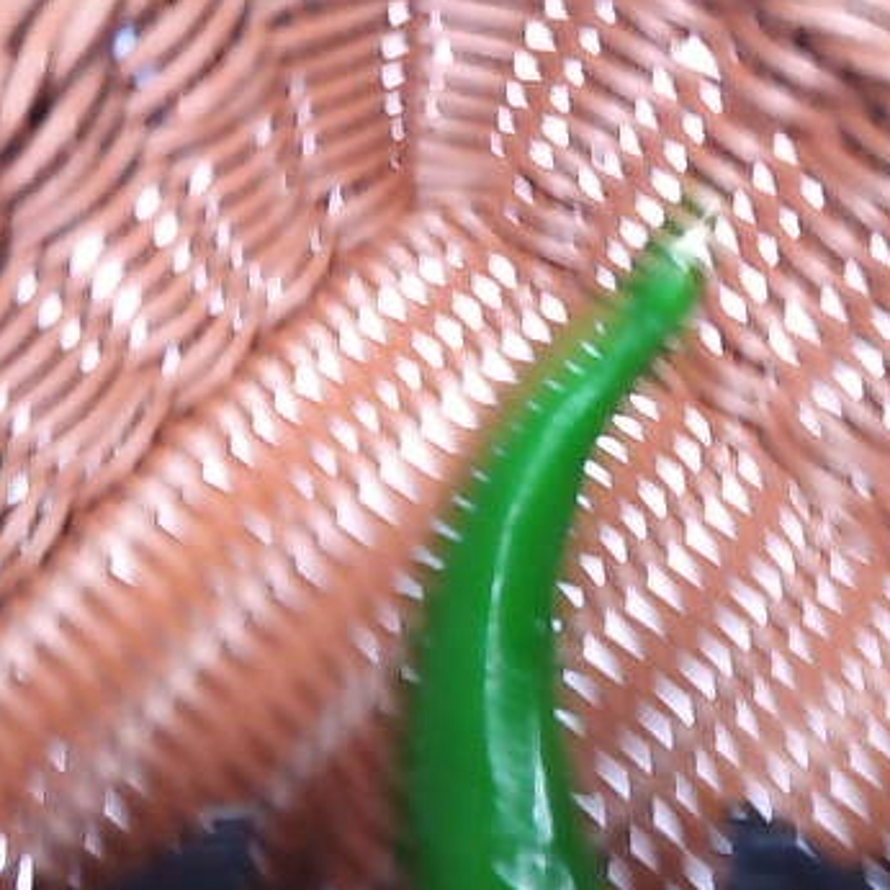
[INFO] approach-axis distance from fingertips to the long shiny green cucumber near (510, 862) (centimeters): 0.7
